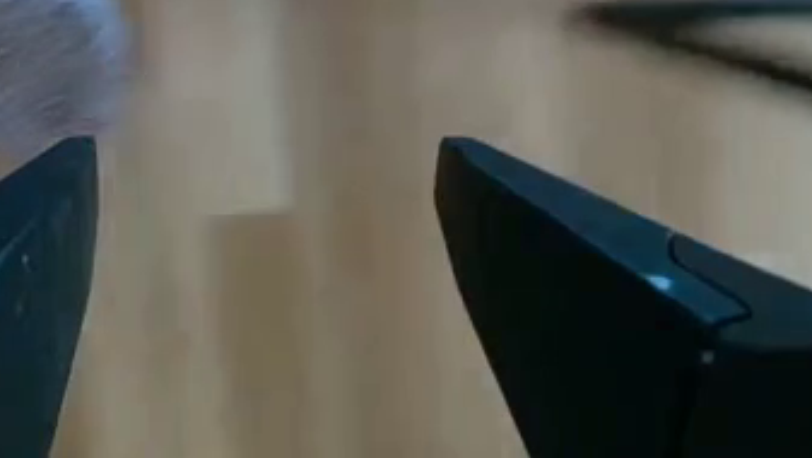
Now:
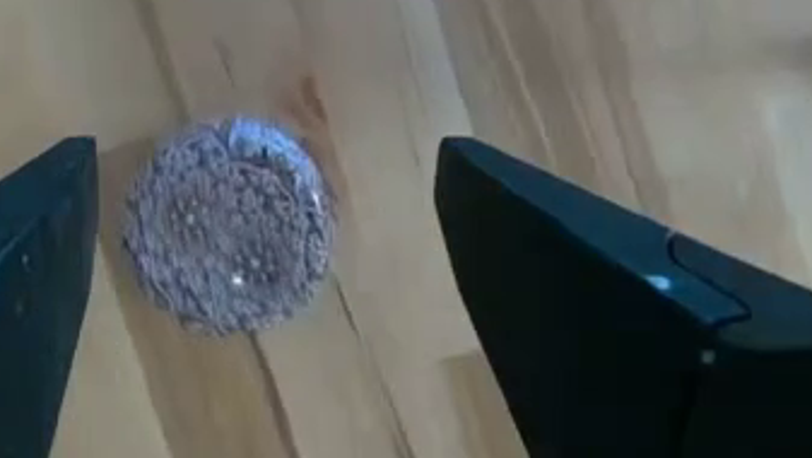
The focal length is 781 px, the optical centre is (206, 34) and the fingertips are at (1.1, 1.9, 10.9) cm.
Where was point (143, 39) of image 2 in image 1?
out of view
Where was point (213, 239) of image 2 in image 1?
[16, 73]
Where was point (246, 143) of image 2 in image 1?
out of view
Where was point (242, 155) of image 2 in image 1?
[55, 3]
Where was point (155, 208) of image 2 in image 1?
out of view
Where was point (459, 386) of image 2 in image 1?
[223, 238]
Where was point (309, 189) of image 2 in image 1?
[114, 41]
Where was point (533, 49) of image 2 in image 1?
out of view
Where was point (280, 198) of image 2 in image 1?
[86, 46]
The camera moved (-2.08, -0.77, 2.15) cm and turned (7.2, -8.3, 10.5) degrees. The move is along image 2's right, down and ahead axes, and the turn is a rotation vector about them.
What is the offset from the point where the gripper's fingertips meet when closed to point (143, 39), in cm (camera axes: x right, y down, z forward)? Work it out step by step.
Match in image 1: out of view, so can't triangulate
Depth ≈ 26.5 cm
Right of the camera = (x − centre x) × depth / focal length = (143 − 206) × 26.5 / 781 = -2.1 cm
Down from the camera = (y − centre y) × depth / focal length = (39 − 34) × 26.5 / 781 = 0.2 cm
Offset = (right, down, depth) − fingertips = (-2.1, 0.2, 26.5) − (1.1, 1.9, 10.9) = (-3.2, -1.7, 15.6) cm
Would closing now pinch that exact spot? no
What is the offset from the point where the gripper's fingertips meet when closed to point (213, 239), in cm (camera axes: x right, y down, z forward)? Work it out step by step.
Match in image 1: (16, 73)
Lens distortion: small
Corrected for the turn = (16, 73) rotated by (-7.2, 8.3, -10.5) degrees = (149, 194)
Parallax in x = 149 − 213 = -64 px
Pixels from centre = 149 − 206 = -57 px
Depth = (focal length × move right − pixels from centre × move ahead) / parallax = (781 × (-2.08) − (-57) × 2.15) / (-64) = (-1624.48 − (-122.55)) / (-64) = -1501.93 / (-64) = 23.5 cm
Right of the camera = (x − centre x) × depth / focal length = (213 − 206) × 23.5 / 781 = 0.2 cm
Down from the camera = (y − centre y) × depth / focal length = (239 − 34) × 23.5 / 781 = 6.2 cm
Offset = (right, down, depth) − fingertips = (0.2, 6.2, 23.5) − (1.1, 1.9, 10.9) = (-0.9, 4.3, 12.6) cm
Would closing now pinch that exact spot? no
